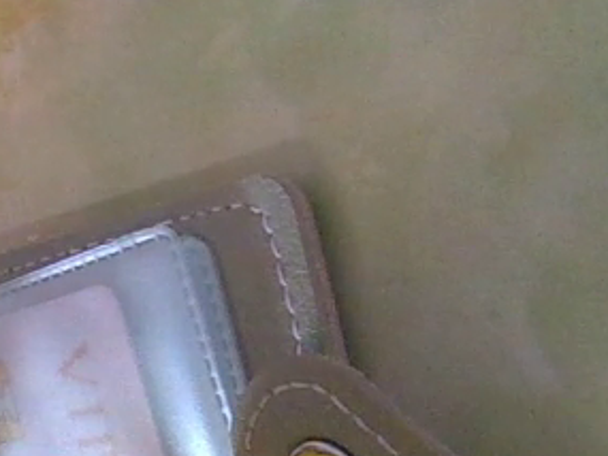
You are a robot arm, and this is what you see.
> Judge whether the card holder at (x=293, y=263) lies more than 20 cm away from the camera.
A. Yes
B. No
B
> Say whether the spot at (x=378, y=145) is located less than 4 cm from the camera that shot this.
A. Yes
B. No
B
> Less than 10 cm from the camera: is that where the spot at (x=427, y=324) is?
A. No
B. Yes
B
